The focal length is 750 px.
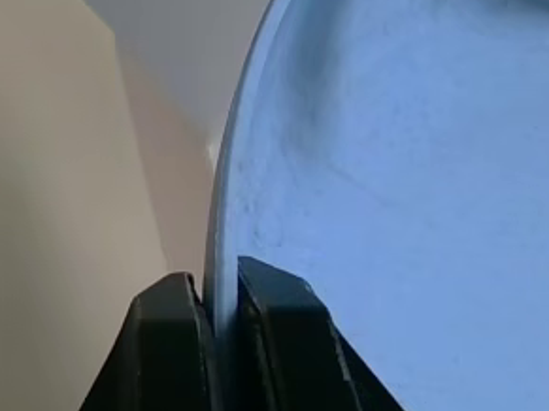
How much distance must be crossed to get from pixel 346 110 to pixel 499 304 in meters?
0.04

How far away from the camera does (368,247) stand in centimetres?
12.2

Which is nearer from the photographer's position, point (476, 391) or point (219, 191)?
point (219, 191)

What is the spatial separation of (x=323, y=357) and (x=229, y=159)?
29 mm

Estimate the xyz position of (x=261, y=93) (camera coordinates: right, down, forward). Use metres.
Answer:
(-0.002, -0.015, 0.102)

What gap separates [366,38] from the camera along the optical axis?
12.9 centimetres

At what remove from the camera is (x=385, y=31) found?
0.434 feet

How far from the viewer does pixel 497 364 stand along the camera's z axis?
0.13m

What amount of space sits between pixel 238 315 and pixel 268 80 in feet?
0.13

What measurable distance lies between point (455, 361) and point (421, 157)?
0.113 ft

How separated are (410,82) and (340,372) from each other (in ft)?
0.24

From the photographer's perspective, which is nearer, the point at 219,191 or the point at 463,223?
the point at 219,191

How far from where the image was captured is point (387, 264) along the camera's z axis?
123 millimetres

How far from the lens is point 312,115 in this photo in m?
0.12

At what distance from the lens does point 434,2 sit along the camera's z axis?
5.53 inches

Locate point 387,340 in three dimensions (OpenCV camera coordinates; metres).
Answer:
(0.017, 0.021, 0.119)

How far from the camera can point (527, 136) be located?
0.15 metres

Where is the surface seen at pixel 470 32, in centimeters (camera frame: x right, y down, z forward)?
(3.5, -3.1, 14.5)

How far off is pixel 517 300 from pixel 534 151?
0.099 feet

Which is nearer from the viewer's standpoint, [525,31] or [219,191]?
[219,191]

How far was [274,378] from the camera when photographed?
0.233 feet
